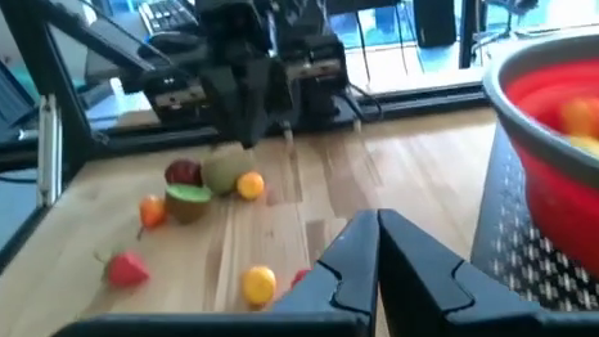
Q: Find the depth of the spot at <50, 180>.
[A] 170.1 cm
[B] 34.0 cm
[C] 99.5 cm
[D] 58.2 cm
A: D
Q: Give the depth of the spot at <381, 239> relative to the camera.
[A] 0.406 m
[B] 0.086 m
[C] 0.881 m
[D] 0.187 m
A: B
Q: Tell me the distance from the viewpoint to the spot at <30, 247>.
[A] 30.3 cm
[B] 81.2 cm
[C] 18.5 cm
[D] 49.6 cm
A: D
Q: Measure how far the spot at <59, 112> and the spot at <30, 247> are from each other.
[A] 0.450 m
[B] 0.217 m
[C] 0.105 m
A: B
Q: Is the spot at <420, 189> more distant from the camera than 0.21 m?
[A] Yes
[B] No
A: A
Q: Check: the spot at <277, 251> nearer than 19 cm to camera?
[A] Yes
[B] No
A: B
